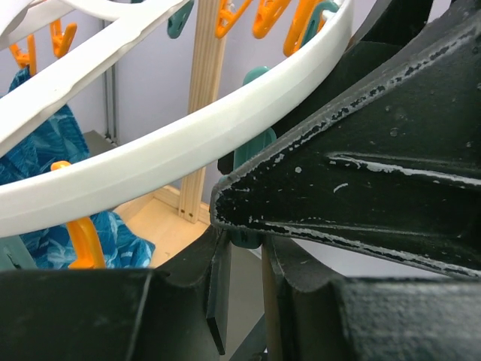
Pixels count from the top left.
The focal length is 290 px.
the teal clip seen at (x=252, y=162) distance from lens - 0.076 m
